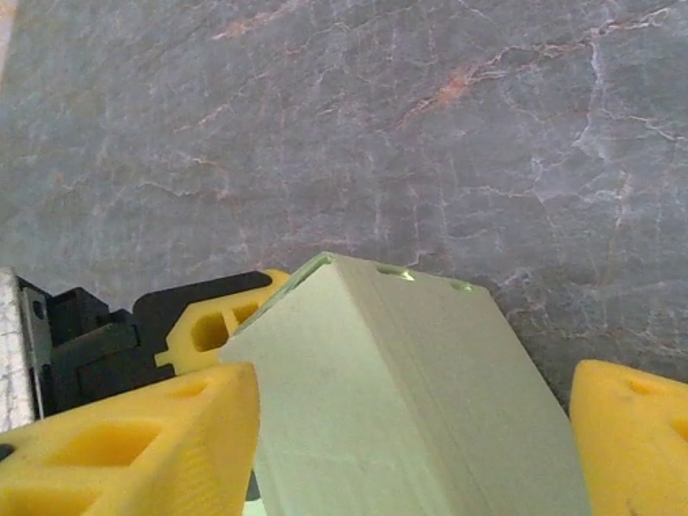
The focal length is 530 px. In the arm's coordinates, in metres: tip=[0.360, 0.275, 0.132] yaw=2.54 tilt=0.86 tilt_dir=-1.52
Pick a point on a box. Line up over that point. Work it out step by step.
Box: pixel (408, 408)
Going straight down, the gripper lands at: (599, 338)
Error right in the image ≈ -0.011 m
Error up in the image ≈ -0.007 m
Image right, in the arm's axes = (cos(yaw), sin(yaw)) = (cos(2.54), sin(2.54)) = (-0.824, 0.566)
Image up, in the arm's axes = (-sin(yaw), cos(yaw)) = (-0.566, -0.824)
Move = error right × image right + error up × image up = -0.011 × (-0.824, 0.566) + (-0.007) × (-0.566, -0.824) = (0.013, 0.000) m
Target = tip + move = (0.360, 0.275) + (0.013, 0.000) = (0.373, 0.275) m
Distance to move = √(0.013² + 0.000²) = 0.013 m
Lined up before the move (within 0.02 m)? 0.013 < 0.02, so yes
